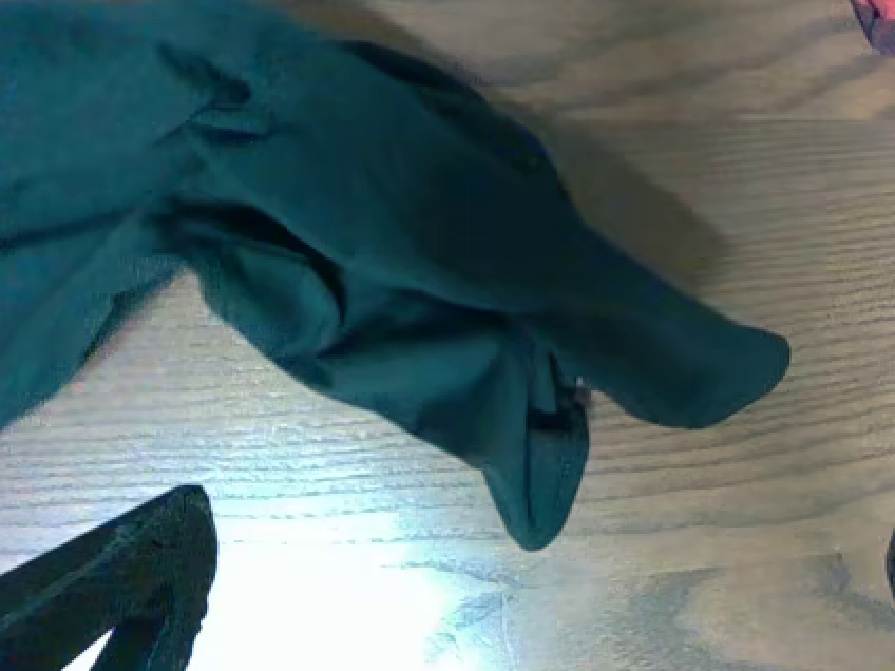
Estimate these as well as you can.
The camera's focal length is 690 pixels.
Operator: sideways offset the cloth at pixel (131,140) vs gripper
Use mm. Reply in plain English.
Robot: From here, 144 mm left.
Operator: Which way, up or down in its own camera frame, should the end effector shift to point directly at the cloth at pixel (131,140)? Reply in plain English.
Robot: Up, toward the cloth at pixel (131,140).
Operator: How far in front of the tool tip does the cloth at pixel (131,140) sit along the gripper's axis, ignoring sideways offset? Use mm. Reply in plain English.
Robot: Around 160 mm forward.
